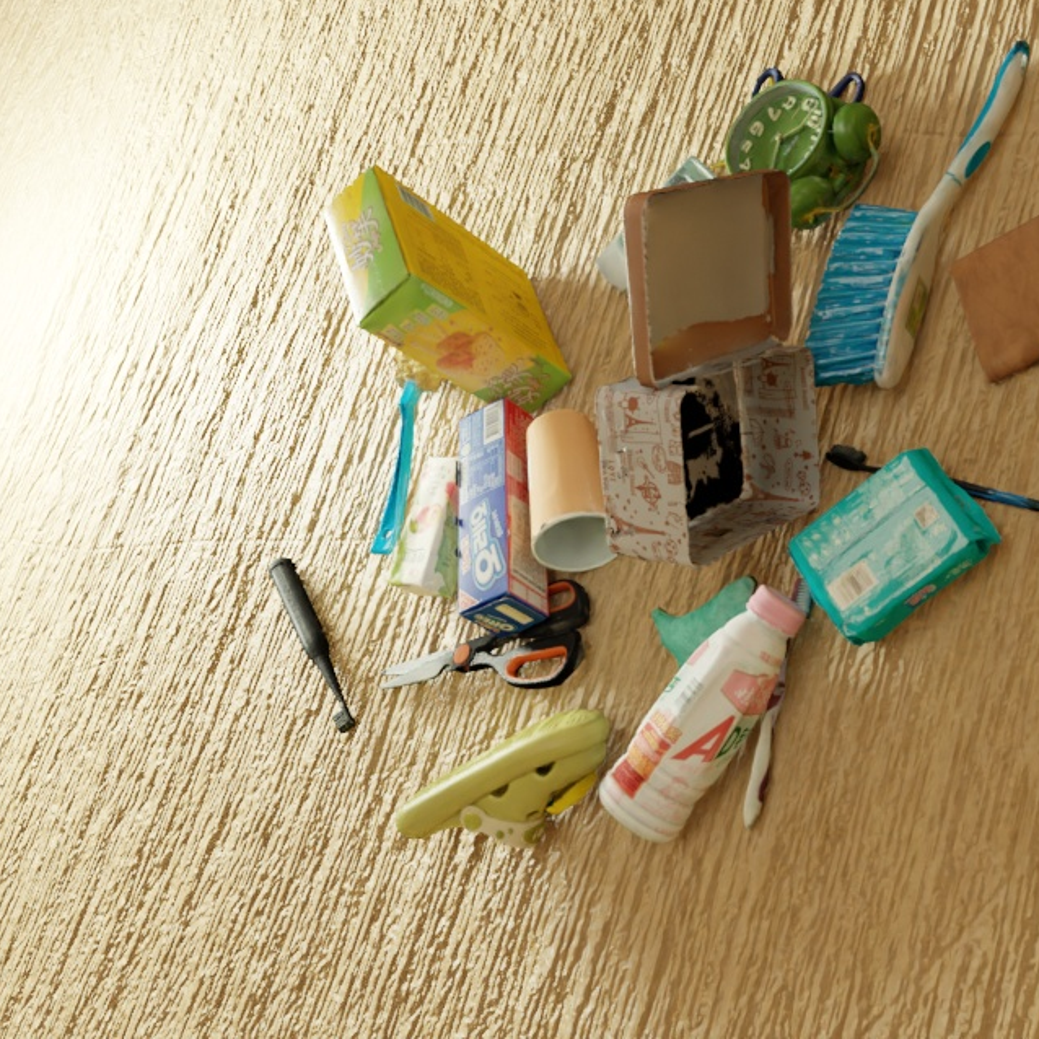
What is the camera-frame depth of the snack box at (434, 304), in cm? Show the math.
Edges: (325, 211), (566, 384)
Physical size across the view ≈ 26.1 cm
Size in the image = √((566 - 325)² + (384 - 211)²) = 297 px
Focal length ≈ 1490 px
Distance = focal length × physical size / size in the image = 1490 × 26.1 / 297 = 130.9 cm
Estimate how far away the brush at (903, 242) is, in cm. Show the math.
Edges: (1018, 40), (876, 387)
Physical size across the view ≈ 29.1 cm
Size in the image = √((1018 - 876)² + (387 - 40)²) = 375 px
Distance = focal length × physical size / size in the image = 1490 × 29.1 / 375 = 115.6 cm
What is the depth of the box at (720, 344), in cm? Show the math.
Edges: (683, 182), (718, 559)
Physical size across the view ≈ 27.1 cm
Size in the image = √((718 - 683)² + (559 - 182)²) = 379 px
Distance = focal length × physical size / size in the image = 1490 × 27.1 / 379 = 106.5 cm
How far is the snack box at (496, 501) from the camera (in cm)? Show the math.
Edges: (502, 399), (502, 631)
Physical size across the view ≈ 19.7 cm
Size in the image = 631 - 399 = 232 px
Distance = focal length × physical size / size in the image = 1490 × 19.7 / 232 = 126.5 cm
